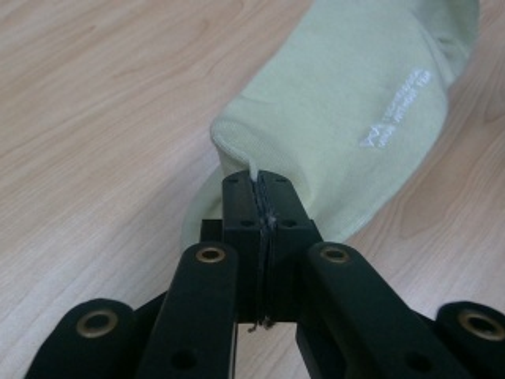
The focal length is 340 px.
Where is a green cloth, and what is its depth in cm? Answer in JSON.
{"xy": [330, 122], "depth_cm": 13.1}
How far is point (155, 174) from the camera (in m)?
0.22
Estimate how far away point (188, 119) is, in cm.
24.4
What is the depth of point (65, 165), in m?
0.22
